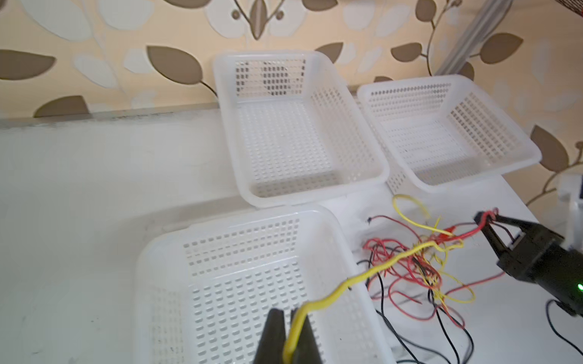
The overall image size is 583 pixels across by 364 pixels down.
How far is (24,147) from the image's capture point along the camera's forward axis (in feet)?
1.49

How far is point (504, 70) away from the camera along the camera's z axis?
0.66 m

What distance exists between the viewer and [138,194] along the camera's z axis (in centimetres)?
44.4

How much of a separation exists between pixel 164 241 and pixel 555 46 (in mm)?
858

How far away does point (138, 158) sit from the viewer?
481mm

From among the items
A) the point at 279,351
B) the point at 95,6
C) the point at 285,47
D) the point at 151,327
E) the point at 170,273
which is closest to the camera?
the point at 279,351

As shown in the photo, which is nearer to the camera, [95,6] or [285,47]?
[95,6]

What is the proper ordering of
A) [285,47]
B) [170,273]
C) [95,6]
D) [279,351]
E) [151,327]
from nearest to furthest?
1. [279,351]
2. [151,327]
3. [170,273]
4. [95,6]
5. [285,47]

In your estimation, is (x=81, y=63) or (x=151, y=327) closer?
(x=151, y=327)

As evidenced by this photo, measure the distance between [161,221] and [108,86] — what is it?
29.6 cm

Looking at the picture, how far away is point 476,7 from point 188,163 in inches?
31.05

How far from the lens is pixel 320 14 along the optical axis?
1.738 feet

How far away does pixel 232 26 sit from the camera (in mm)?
492

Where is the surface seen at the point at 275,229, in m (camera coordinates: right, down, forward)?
(-0.023, 0.064, 0.369)

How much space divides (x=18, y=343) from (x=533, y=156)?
0.91m

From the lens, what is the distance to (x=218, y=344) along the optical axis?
13.81 inches

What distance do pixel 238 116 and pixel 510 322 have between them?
2.081ft

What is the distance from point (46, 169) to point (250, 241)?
1.280ft

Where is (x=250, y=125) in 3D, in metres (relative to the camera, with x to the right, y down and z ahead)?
(-0.092, -0.118, 0.564)

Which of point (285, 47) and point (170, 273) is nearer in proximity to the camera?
point (170, 273)

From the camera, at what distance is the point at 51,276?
0.36 m

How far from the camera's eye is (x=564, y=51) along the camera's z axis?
553 millimetres

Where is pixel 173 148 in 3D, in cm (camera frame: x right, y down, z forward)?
(-23.7, -6.2, 50.4)
